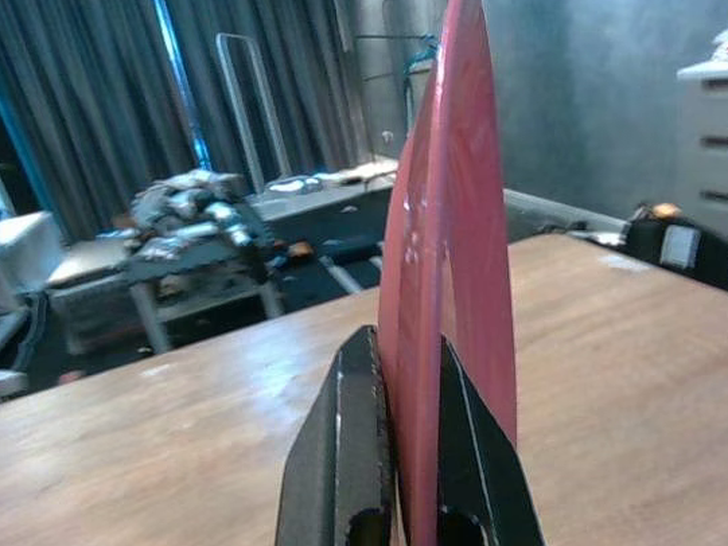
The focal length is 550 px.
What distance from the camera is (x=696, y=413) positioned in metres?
0.341

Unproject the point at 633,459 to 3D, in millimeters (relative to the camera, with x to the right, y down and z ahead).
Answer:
(154, 107, 317)

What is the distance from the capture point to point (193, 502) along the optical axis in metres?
0.361

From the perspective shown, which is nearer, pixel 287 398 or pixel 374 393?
pixel 374 393

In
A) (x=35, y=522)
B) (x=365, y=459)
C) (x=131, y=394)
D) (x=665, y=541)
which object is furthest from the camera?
(x=131, y=394)

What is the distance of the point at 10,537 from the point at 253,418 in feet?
0.598

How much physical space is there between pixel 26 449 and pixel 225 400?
0.179 m

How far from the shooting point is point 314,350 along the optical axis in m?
0.530

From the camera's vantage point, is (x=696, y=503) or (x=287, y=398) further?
(x=287, y=398)

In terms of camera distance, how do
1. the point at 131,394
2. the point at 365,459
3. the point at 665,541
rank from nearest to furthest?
the point at 365,459 < the point at 665,541 < the point at 131,394

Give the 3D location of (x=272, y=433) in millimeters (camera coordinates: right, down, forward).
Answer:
(-71, 123, 417)

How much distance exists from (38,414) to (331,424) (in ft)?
1.828

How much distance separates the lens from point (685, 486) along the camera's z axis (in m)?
0.291

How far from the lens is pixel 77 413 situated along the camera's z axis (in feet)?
1.668

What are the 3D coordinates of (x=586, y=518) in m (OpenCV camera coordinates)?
(0.114, 0.126, 0.285)

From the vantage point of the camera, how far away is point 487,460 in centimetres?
7.2

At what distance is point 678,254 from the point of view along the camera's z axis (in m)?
1.350

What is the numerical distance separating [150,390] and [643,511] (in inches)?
16.69

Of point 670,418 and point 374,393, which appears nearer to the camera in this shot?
point 374,393

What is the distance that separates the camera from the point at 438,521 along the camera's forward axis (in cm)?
6.6

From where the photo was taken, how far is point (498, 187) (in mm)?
177

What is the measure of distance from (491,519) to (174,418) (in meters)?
0.448
